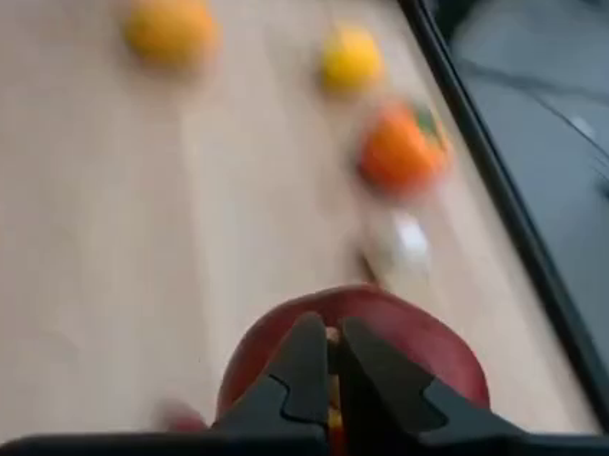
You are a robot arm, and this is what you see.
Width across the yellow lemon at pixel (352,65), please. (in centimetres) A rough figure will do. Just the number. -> 6
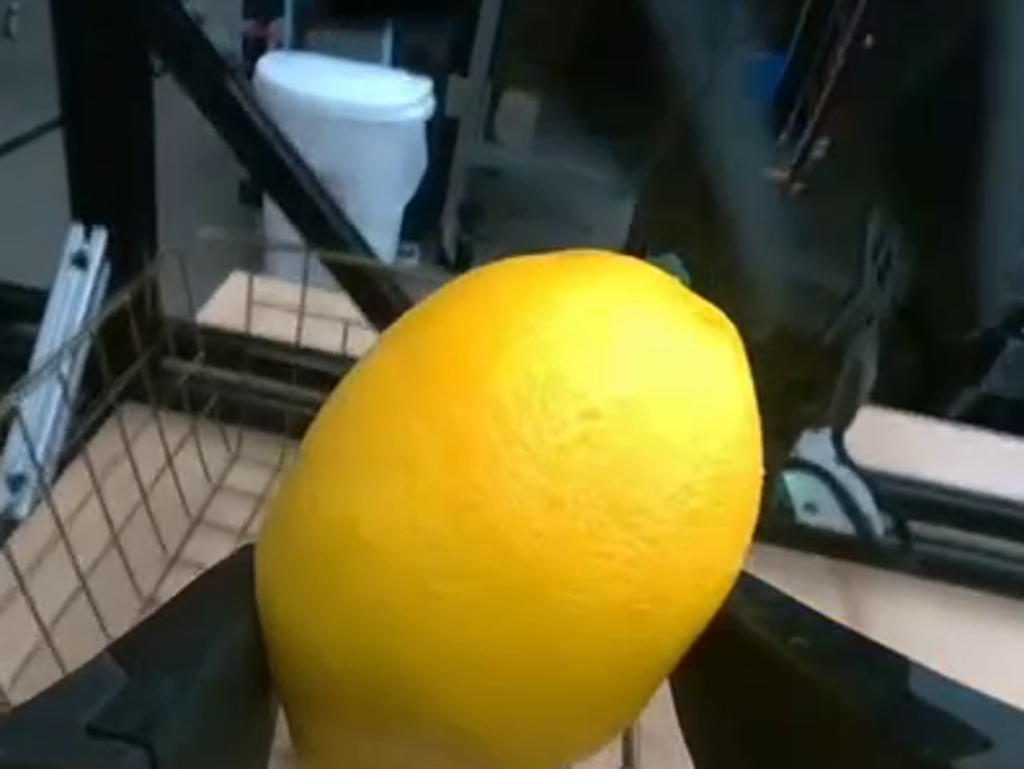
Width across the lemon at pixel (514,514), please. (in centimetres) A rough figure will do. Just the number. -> 5
